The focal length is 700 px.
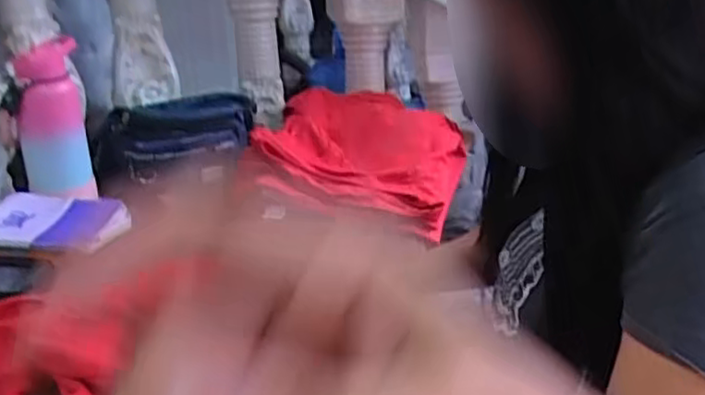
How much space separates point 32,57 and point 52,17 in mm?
197

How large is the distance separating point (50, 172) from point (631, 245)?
83.5cm

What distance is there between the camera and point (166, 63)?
1297 mm

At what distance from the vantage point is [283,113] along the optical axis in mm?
1413

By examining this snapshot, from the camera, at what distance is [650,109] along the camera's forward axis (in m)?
0.55

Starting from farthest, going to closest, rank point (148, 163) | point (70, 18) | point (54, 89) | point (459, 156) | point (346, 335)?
1. point (70, 18)
2. point (459, 156)
3. point (148, 163)
4. point (54, 89)
5. point (346, 335)

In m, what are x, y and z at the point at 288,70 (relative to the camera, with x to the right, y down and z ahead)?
(-0.241, -0.481, 2.661)

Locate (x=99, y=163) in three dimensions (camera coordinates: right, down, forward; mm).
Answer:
(-406, -54, 1138)

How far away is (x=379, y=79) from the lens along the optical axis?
1671 mm

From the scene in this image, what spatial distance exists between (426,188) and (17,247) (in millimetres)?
598

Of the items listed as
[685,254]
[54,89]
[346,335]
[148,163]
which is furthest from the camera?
[148,163]

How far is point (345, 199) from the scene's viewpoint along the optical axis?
1070 mm

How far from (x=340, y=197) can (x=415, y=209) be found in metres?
0.12

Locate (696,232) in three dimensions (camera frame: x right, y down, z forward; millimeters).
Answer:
(241, 24, 482)

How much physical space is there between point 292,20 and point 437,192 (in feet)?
5.50

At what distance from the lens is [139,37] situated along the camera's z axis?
1293 mm

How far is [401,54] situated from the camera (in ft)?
8.05

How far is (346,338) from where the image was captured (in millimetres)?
154

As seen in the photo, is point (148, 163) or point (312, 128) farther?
point (312, 128)

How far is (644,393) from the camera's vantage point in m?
0.48

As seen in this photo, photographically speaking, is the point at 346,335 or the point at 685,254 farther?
the point at 685,254

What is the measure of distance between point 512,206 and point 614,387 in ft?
0.86

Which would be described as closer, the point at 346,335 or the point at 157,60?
the point at 346,335
